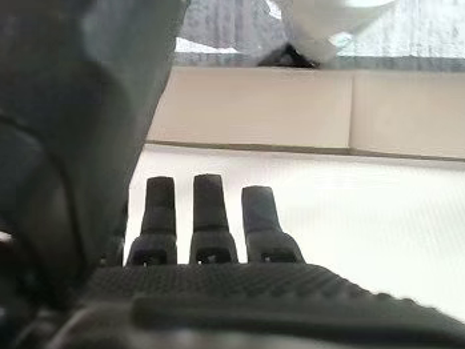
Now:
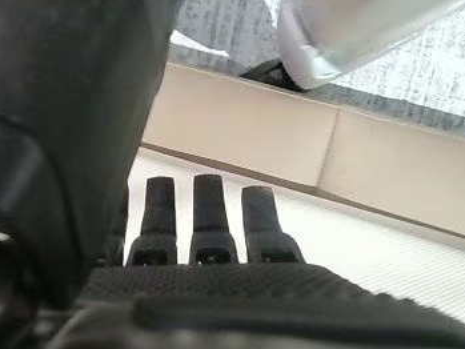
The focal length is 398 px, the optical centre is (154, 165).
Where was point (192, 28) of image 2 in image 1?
[196, 35]
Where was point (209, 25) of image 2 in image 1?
[212, 28]
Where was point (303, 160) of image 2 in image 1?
[329, 126]
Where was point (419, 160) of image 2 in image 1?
[437, 104]
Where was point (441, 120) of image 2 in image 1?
[450, 66]
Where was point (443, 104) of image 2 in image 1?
[447, 51]
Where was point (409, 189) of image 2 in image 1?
[435, 132]
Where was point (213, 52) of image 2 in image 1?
[221, 51]
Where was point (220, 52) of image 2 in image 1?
[227, 50]
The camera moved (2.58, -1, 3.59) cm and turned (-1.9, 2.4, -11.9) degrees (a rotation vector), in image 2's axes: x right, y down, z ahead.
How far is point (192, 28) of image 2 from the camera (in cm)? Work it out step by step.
In image 1: (196, 35)
Lens distortion: small
Corrected for the turn = (196, 35) rotated by (1.9, -2.4, 11.9) degrees = (207, 31)
Parallax in x = 207 − 192 = 15 px
Pixels from centre = 207 − 154 = 53 px
Depth = (focal length × move right − pixels from centre × move ahead) ÷ parallax = (398 × 2.58 − 53 × 3.59) ÷ 15 = (1026.84 − 190.27) ÷ 15 = 836.57 ÷ 15 = 55.8 cm
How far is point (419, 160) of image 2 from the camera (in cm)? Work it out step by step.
In image 1: (437, 104)
Lens distortion: small
Corrected for the turn = (437, 104) rotated by (1.9, -2.4, 11.9) degrees = (421, 149)
Parallax in y = 149 − 160 = -11 px
Pixels from centre = 149 − 165 = -16 px
Depth = (focal length × move down − pixels from centre × move ahead) ÷ parallax = (398 × (-1) − (-16) × 3.59) ÷ (-11) = (-398 − (-57.44)) ÷ (-11) = -340.56 ÷ (-11) = 31.0 cm
